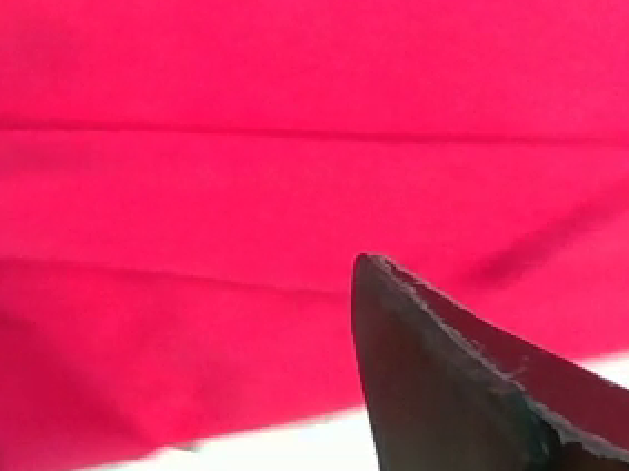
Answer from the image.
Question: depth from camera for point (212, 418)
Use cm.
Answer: About 29.0 centimetres.

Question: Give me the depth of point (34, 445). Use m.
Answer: About 0.270 metres.

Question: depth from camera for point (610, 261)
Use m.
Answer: About 0.300 metres.

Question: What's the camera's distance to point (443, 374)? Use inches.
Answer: About 4.2 inches.

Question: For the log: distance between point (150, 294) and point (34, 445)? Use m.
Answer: About 0.059 metres.

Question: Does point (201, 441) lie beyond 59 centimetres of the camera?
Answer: No.

